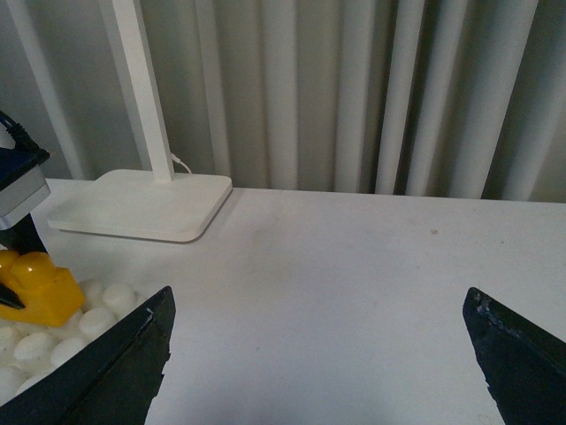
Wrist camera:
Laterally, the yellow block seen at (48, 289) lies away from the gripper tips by 7.0 inches left.
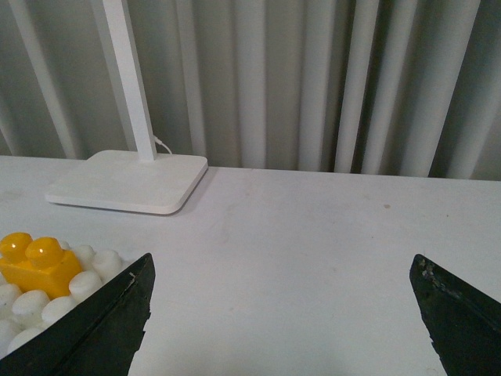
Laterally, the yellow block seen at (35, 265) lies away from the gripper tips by 7.3 inches left.
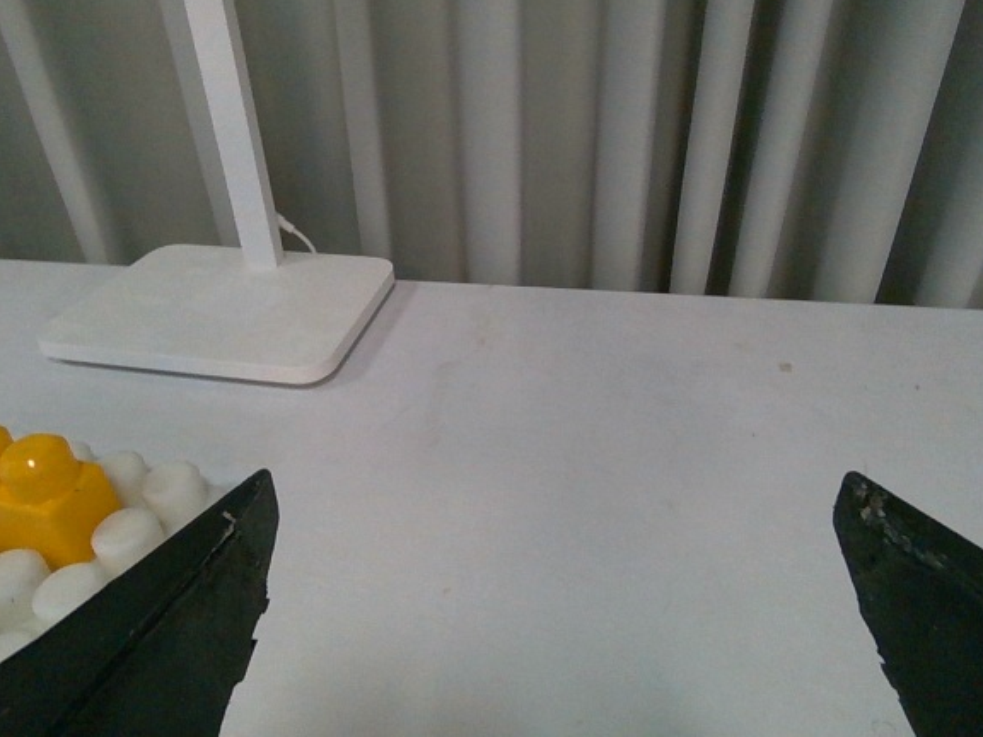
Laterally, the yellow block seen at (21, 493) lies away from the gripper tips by 7.2 inches left.
